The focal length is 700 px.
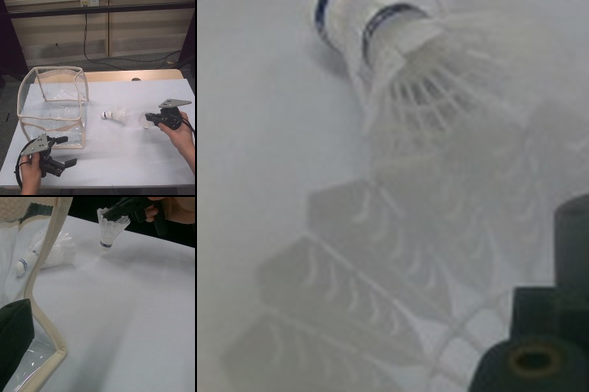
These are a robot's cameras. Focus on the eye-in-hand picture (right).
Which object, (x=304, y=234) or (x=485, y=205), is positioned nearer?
(x=485, y=205)

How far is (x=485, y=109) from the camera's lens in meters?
0.205

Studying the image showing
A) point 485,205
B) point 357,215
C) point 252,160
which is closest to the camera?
point 485,205

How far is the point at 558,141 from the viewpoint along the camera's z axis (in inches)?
6.79

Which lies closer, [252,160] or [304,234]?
[304,234]

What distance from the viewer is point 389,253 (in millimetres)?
201

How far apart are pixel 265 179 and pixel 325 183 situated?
20 millimetres

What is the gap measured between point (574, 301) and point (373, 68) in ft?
0.495

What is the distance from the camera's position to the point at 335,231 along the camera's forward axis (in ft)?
0.695

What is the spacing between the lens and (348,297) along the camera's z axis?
0.650 ft

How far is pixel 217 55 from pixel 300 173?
7.5 cm

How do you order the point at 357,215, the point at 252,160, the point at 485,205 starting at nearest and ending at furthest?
the point at 485,205
the point at 357,215
the point at 252,160

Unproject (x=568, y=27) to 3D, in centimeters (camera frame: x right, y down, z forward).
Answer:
(6.4, -6.2, 24.7)

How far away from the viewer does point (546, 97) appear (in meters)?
0.208

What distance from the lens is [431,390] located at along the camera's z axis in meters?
0.175

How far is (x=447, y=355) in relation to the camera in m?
0.179

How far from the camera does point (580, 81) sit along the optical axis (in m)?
0.228

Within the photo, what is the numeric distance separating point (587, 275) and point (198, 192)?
0.178m

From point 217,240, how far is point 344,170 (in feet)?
0.140

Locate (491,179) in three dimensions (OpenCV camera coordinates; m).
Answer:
(0.026, -0.004, 0.184)

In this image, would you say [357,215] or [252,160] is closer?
[357,215]

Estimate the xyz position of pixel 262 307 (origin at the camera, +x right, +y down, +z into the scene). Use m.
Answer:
(-0.034, 0.031, 0.206)
